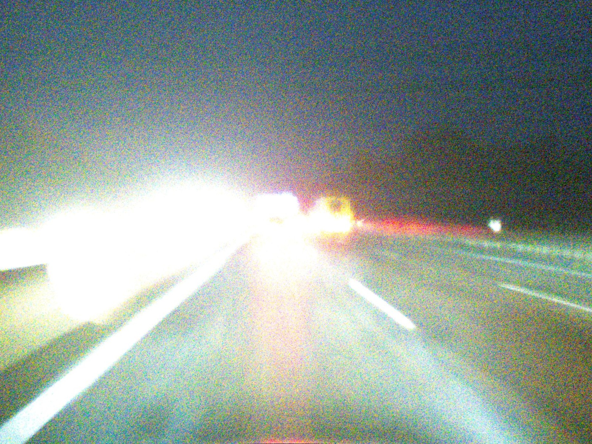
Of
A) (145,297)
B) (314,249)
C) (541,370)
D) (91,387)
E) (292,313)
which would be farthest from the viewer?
(314,249)

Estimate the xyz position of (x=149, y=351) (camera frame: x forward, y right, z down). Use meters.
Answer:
(6.97, -1.71, 1.44)

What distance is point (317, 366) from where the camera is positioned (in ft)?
20.7

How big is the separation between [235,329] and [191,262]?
12197 mm

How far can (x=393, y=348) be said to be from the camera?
23.8ft

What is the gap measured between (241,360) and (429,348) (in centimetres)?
231

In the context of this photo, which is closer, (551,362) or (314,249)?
(551,362)

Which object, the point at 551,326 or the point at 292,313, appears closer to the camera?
the point at 551,326

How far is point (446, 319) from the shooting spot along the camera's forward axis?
9735 mm

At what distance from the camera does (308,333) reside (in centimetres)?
827

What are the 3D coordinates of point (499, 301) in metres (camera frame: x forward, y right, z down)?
(12.00, 4.05, 1.51)

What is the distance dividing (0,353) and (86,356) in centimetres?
89

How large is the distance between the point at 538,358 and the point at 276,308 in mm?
4840

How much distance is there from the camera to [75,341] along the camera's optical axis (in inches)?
297

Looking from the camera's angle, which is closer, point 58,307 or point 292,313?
point 58,307

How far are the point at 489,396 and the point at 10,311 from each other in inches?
198

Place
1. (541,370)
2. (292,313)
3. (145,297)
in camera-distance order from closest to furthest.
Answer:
1. (541,370)
2. (292,313)
3. (145,297)

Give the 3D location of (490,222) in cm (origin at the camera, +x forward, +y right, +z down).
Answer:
(3452, 1114, 3)

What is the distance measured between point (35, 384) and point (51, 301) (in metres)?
2.41

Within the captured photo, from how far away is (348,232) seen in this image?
230 feet

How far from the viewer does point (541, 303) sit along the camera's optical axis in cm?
1141

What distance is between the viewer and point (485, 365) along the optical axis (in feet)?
21.2

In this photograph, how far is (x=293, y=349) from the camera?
23.6 ft
